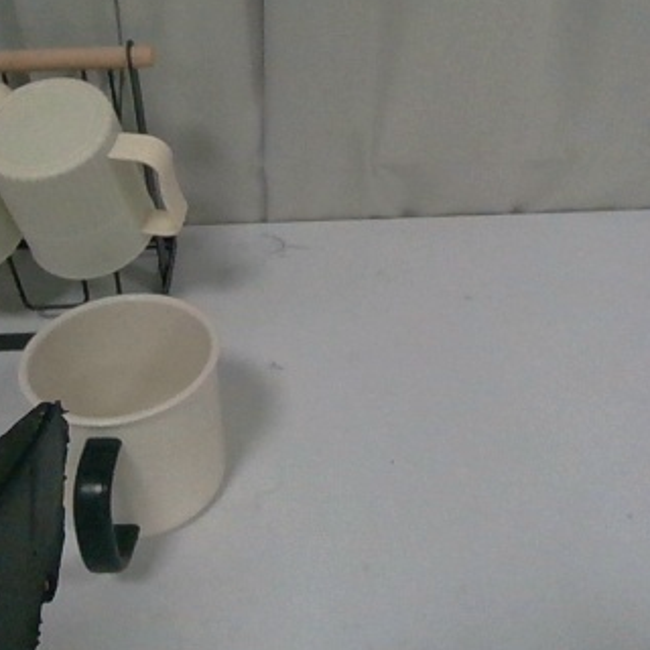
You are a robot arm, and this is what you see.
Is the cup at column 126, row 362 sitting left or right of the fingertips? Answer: Left
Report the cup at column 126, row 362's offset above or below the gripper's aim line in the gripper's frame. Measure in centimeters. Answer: 21.6 centimeters down
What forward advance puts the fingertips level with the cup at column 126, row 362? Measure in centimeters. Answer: 26.8 centimeters
